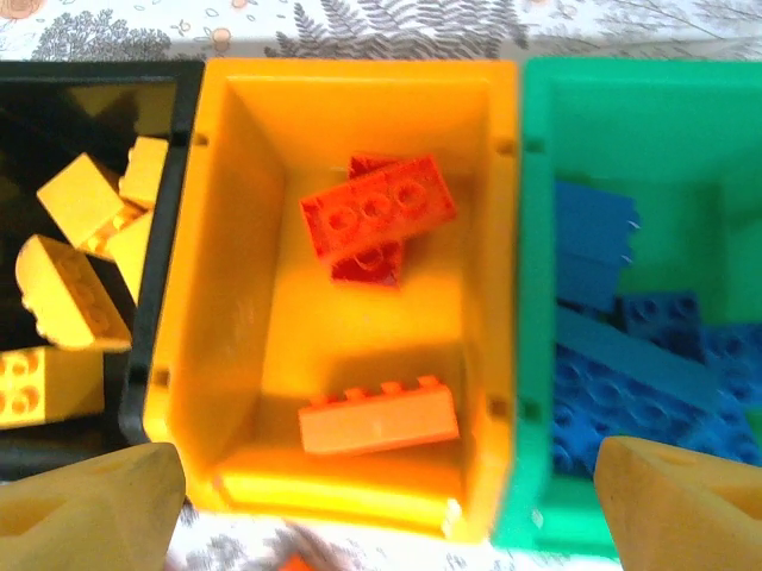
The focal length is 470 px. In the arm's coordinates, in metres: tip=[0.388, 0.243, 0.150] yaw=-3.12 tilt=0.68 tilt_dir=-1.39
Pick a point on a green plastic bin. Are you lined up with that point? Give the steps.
Green plastic bin: at (664, 133)
Spot straight below the gripper: (419, 427)
Offset right in the picture ≈ 0.103 m
Offset up in the picture ≈ 0.113 m
Picture right, in the arm's axes = (cos(yaw), sin(yaw)) = (cos(-3.12), sin(-3.12)) = (-1.000, -0.022)
Picture up, in the arm's axes = (-sin(yaw), cos(yaw)) = (0.022, -1.000)
Move = offset right × picture right + offset up × picture up = 0.103 × (-1.000, -0.022) + 0.113 × (0.022, -1.000) = (-0.101, -0.115) m
Goal = tip + move = (0.388, 0.243) + (-0.101, -0.115) = (0.287, 0.128) m
Length of the move = √((-0.101)² + (-0.115)²) = 0.153 m
Lined up (within 0.02 m)? 0.153 ≥ 0.02, so no
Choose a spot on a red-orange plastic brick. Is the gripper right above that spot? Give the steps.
Red-orange plastic brick: at (398, 416)
Spot straight below the gripper: (419, 427)
Offset right in the picture ≈ -0.009 m
Offset up in the picture ≈ 0.004 m
Picture right, in the arm's axes = (cos(yaw), sin(yaw)) = (cos(-3.12), sin(-3.12)) = (-1.000, -0.022)
Picture up, in the arm's axes = (-sin(yaw), cos(yaw)) = (0.022, -1.000)
Move = offset right × picture right + offset up × picture up = -0.009 × (-1.000, -0.022) + 0.004 × (0.022, -1.000) = (0.009, -0.004) m
Goal = tip + move = (0.388, 0.243) + (0.009, -0.004) = (0.397, 0.239) m
Length of the move = √(0.009² + (-0.004)²) = 0.010 m
Lined up (within 0.02 m)? 0.010 < 0.02, so yes
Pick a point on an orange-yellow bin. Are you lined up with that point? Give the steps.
Orange-yellow bin: at (260, 336)
Spot straight below the gripper: (419, 427)
Offset right in the picture ≈ -0.076 m
Offset up in the picture ≈ 0.042 m
Picture right, in the arm's axes = (cos(yaw), sin(yaw)) = (cos(-3.12), sin(-3.12)) = (-1.000, -0.022)
Picture up, in the arm's axes = (-sin(yaw), cos(yaw)) = (0.022, -1.000)
Move = offset right × picture right + offset up × picture up = -0.076 × (-1.000, -0.022) + 0.042 × (0.022, -1.000) = (0.077, -0.040) m
Goal = tip + move = (0.388, 0.243) + (0.077, -0.040) = (0.465, 0.203) m
Length of the move = √(0.077² + (-0.040)²) = 0.087 m
Lined up (within 0.02 m)? 0.087 ≥ 0.02, so no
